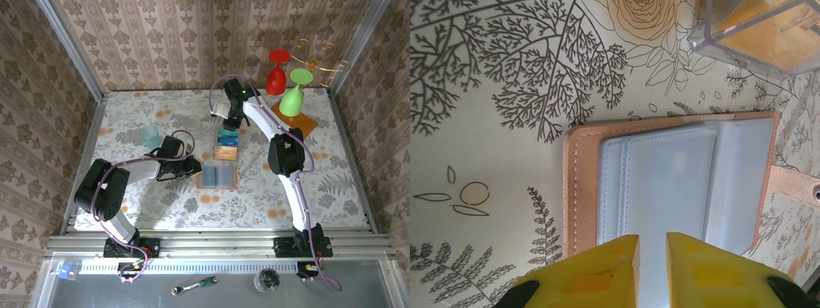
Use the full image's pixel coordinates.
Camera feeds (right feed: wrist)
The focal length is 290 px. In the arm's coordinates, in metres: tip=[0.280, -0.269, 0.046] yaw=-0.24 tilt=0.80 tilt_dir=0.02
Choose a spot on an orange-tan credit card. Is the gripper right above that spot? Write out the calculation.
Orange-tan credit card: pixel (771, 24)
Where the gripper would land: (613, 223)
Offset right in the image ≈ 0.075 m
Offset up in the image ≈ 0.073 m
Image right, in the arm's axes = (cos(yaw), sin(yaw)) = (cos(-0.24), sin(-0.24)) = (0.971, -0.238)
Image up, in the arm's axes = (-sin(yaw), cos(yaw)) = (0.238, 0.971)
Move = offset right * image right + offset up * image up = 0.075 * (0.971, -0.238) + 0.073 * (0.238, 0.971) = (0.090, 0.053) m
Goal = tip + move = (0.280, -0.269) + (0.090, 0.053) = (0.370, -0.216) m
Length of the move = sqrt(0.090^2 + 0.053^2) = 0.104 m
Lined up (within 0.02 m)? 0.104 >= 0.02, so no
